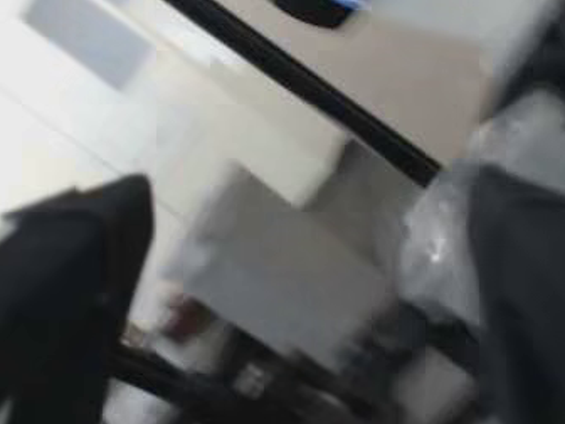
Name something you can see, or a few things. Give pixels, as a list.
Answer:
- cup [432,239]

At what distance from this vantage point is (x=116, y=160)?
10.017ft

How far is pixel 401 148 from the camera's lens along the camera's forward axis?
88.8 centimetres

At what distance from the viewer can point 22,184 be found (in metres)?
3.144

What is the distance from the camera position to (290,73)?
0.892 m
